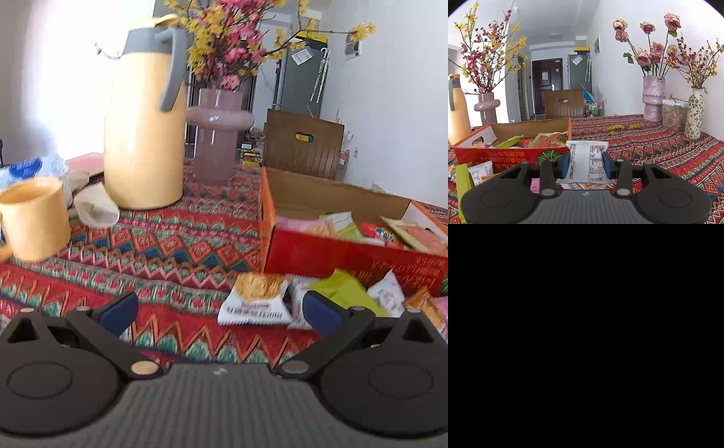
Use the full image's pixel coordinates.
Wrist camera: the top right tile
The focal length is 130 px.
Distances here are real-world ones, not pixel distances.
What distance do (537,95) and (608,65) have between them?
358.2 centimetres

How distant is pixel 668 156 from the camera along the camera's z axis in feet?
0.914

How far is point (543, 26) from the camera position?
8.163ft

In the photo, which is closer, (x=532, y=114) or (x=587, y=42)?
(x=587, y=42)

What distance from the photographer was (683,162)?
23.9 centimetres

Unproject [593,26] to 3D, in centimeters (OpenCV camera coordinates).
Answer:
(15.2, -214.8, 219.9)

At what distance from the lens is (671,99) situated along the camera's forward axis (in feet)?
1.593

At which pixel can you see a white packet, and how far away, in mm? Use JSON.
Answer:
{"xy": [587, 160], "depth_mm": 119}

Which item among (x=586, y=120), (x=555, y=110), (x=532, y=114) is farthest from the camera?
(x=532, y=114)

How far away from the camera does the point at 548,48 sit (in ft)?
12.387

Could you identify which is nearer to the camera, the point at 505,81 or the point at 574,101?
the point at 574,101

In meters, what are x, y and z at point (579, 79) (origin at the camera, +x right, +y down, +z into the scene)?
(-0.163, -1.089, 2.992)

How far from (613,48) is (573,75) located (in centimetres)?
172.3

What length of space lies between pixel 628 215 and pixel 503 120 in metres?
3.106

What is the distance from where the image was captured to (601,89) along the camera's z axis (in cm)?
221.4

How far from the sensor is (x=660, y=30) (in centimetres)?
53.6

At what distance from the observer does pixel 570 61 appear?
2833 mm

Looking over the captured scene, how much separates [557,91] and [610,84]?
812mm
